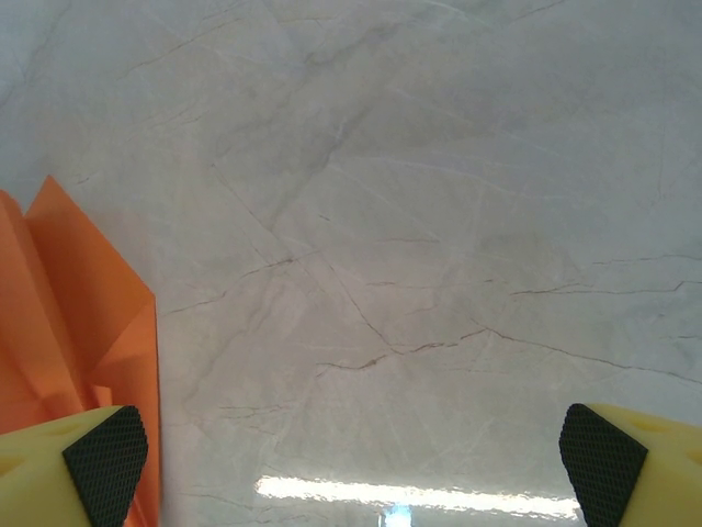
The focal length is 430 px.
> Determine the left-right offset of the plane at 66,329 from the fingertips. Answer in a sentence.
To be in line with the plane at 66,329, the fingertips should slide 0.148 meters left.
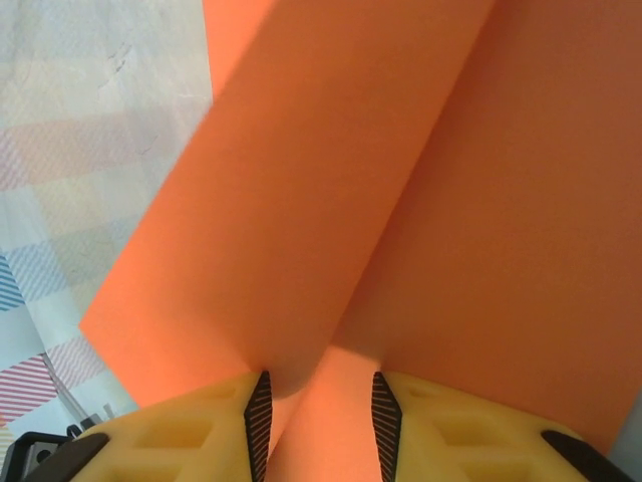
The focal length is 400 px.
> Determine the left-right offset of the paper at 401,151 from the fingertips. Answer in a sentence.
To be in line with the paper at 401,151, the fingertips should slide 0.013 meters right.
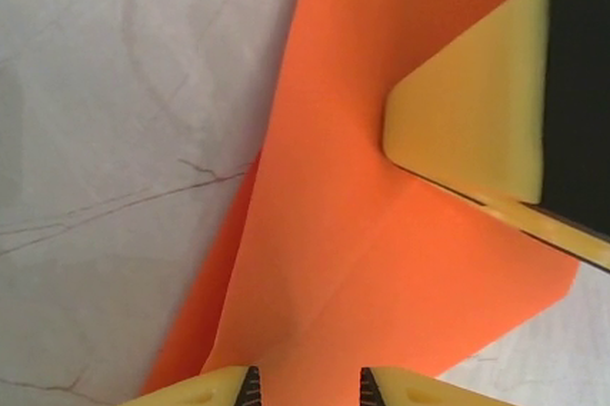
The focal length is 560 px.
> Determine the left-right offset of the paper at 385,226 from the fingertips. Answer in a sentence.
To be in line with the paper at 385,226, the fingertips should slide 0.016 meters right.
